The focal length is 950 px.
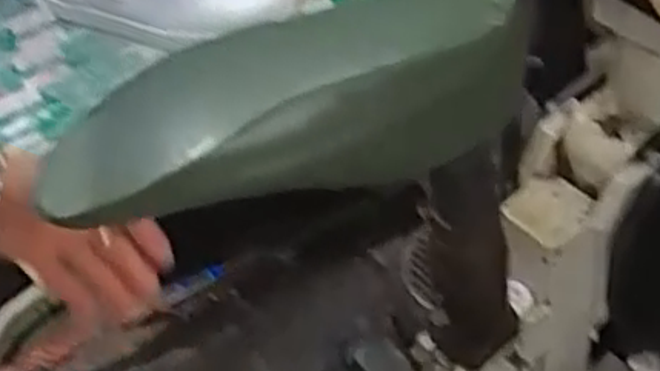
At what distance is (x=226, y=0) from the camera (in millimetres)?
990

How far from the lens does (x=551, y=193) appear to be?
77.3cm

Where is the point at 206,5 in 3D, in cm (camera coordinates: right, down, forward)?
(-12.6, -18.4, 97.9)

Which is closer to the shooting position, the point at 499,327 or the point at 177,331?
the point at 499,327

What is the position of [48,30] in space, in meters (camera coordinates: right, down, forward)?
(-0.311, -0.172, 1.070)

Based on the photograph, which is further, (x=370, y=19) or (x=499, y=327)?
(x=499, y=327)

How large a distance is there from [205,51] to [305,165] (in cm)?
9.0

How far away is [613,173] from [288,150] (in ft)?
1.04

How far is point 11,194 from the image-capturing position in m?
0.63

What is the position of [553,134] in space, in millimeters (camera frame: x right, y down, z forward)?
(179, -41, 749)

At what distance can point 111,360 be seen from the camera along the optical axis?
5.225 feet

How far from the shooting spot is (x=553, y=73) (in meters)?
1.06

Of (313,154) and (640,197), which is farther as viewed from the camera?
(640,197)

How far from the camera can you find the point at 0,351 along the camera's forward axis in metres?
1.71

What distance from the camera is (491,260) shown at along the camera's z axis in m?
0.68

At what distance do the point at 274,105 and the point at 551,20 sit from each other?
556 mm

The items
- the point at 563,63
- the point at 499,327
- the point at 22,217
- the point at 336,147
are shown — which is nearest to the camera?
the point at 336,147

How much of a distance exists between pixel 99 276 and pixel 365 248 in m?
0.97

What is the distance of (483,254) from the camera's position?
68.2 cm

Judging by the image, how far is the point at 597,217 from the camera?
73.9 centimetres

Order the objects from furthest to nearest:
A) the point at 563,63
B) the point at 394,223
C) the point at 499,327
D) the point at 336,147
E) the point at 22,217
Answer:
the point at 394,223
the point at 563,63
the point at 499,327
the point at 22,217
the point at 336,147

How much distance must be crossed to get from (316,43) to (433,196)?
6.20 inches

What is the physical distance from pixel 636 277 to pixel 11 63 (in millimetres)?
682
